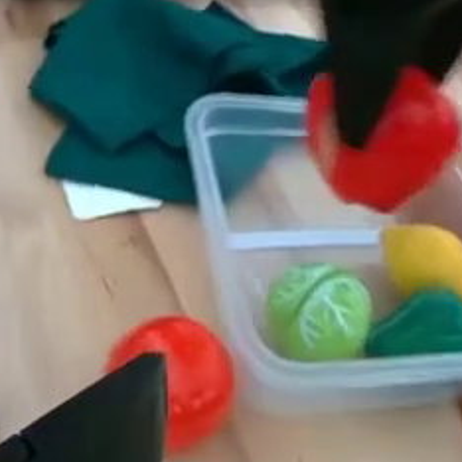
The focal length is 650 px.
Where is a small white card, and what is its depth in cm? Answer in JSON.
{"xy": [97, 202], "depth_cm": 35.2}
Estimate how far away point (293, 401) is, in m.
0.29
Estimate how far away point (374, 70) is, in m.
0.21
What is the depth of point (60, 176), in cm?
35.6
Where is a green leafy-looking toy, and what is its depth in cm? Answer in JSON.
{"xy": [316, 293], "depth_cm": 29.6}
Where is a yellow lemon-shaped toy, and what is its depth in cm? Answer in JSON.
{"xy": [427, 257], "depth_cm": 33.8}
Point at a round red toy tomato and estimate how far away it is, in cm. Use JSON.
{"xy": [172, 336], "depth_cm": 26.2}
